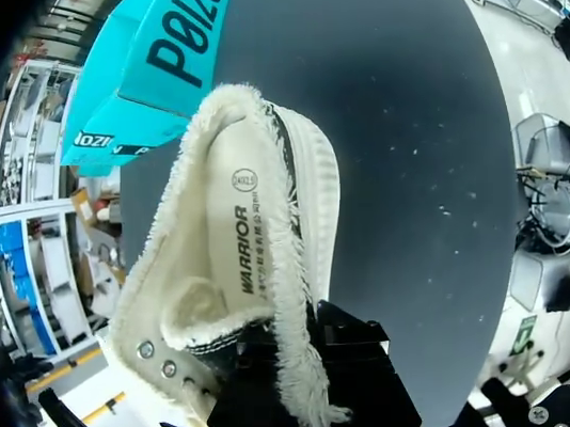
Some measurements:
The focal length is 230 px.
the shoe located at (243, 269) depth estimate (centimeters) = 10.3
the spot at pixel (124, 219) range from camera (centimeters) = 39.7
measured depth of the teal box located at (161, 57) (centimeters) = 19.0
